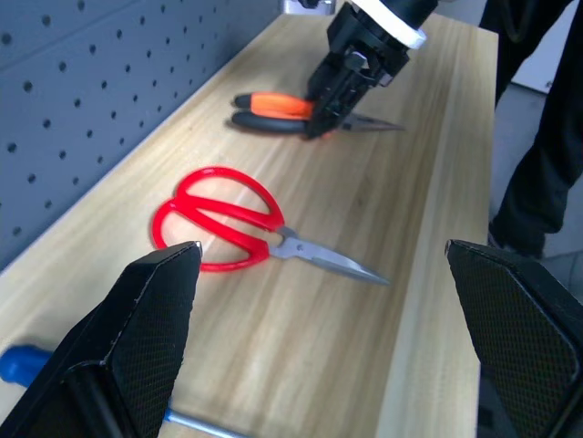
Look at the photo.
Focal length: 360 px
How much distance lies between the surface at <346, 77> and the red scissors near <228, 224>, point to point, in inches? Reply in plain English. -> The red scissors near <228, 224> lies at a distance from the surface at <346, 77> of about 5.8 inches.
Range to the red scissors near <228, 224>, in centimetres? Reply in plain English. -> Relative to the camera, the red scissors near <228, 224> sits at a depth of 25.9 centimetres.
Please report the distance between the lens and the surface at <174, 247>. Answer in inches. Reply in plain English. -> Along the camera's viewing axis, the surface at <174, 247> is 3.7 inches out.
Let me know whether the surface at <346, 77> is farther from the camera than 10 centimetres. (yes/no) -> Yes
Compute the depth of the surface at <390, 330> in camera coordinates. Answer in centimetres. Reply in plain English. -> The surface at <390, 330> has a depth from the camera of 21.8 centimetres.
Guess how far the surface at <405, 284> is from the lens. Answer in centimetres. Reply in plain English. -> The z-distance from the camera to the surface at <405, 284> is 23.9 centimetres.
